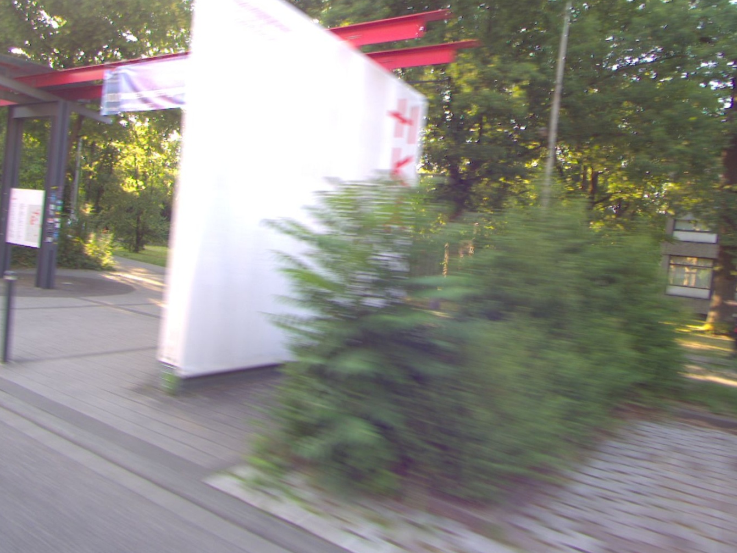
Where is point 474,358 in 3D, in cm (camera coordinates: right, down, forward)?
(74, 55, 373)

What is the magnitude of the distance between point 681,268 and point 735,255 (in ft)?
69.0

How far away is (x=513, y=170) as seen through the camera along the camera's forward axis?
17.2m

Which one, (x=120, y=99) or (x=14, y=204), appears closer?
(x=120, y=99)

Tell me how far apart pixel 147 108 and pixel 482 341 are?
7.57 m

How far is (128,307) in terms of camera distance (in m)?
10.5

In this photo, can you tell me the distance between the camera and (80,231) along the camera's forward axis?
17.4 metres

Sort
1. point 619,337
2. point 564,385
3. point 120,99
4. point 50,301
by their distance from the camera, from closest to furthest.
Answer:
1. point 564,385
2. point 619,337
3. point 120,99
4. point 50,301

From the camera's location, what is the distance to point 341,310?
3710 millimetres

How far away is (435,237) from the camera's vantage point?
3821mm

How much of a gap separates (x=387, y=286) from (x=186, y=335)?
8.13 feet

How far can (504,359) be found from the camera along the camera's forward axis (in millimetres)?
4393

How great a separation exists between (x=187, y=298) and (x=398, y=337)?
2.45 m

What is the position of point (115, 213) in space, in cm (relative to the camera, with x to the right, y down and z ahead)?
(-1828, -443, 4045)

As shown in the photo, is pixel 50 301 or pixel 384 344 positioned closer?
pixel 384 344

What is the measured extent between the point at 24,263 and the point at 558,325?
51.7ft

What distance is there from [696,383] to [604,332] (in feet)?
8.10

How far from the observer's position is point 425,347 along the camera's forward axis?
402 cm

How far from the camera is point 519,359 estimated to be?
4432 millimetres

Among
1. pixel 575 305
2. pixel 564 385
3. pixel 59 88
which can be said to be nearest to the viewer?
pixel 564 385

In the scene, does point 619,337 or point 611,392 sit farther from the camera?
point 619,337

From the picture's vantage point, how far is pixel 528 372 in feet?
15.0

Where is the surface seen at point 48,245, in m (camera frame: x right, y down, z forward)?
(-6.68, -0.62, 11.75)
